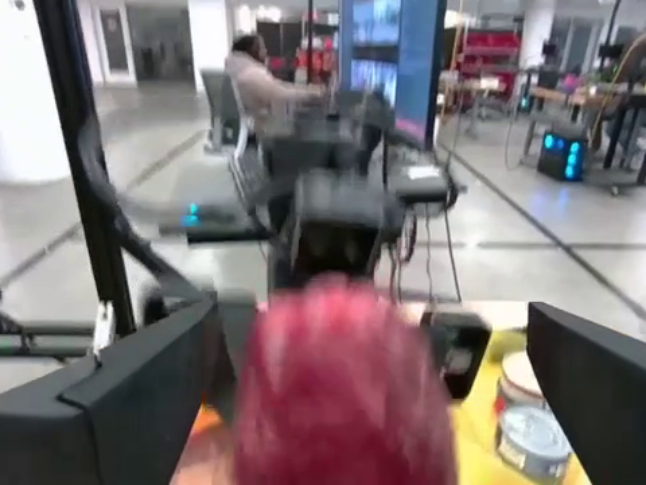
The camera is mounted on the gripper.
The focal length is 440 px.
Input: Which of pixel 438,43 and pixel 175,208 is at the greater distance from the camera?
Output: pixel 175,208
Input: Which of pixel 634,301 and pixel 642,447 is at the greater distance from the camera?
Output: pixel 634,301
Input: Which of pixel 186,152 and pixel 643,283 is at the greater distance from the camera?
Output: pixel 186,152
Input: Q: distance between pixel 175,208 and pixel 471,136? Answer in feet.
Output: 19.6
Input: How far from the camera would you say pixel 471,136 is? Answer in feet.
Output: 20.8
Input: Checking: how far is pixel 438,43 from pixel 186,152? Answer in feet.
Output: 14.0
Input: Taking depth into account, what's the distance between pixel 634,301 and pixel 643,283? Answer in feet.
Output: 0.9
